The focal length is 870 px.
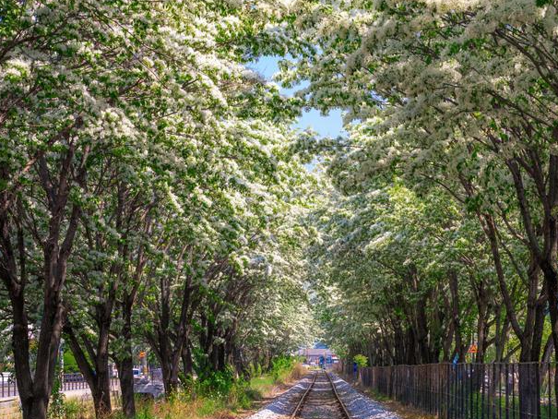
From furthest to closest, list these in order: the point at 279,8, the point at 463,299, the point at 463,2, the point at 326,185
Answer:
the point at 463,299, the point at 326,185, the point at 279,8, the point at 463,2

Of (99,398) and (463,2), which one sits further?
(99,398)

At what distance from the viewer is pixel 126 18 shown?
489 inches

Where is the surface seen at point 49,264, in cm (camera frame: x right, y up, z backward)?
(-485, -116, -1859)

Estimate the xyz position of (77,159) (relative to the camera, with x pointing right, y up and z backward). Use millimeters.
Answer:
(-4305, 1080, -18798)

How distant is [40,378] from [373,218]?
12.3 metres

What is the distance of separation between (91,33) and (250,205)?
8778 millimetres

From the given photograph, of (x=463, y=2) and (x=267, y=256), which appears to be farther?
(x=267, y=256)

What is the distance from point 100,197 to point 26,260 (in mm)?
4774

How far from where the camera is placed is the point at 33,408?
63.3 feet

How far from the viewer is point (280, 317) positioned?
6358cm

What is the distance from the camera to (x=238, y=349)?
7183 centimetres

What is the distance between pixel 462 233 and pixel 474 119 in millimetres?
10286

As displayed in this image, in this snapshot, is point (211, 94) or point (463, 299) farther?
point (463, 299)

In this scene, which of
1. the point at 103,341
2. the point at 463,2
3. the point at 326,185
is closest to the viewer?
the point at 463,2

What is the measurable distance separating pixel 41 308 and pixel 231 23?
1293 cm

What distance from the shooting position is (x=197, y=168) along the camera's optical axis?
15.6m

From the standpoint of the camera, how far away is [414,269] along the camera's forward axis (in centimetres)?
3673

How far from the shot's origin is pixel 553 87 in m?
13.3

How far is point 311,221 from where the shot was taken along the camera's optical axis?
112 ft

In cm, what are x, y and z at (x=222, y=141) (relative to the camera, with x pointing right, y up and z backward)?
(-97, 117, -1497)

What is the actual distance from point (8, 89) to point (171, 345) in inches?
1131

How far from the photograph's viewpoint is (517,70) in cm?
1353
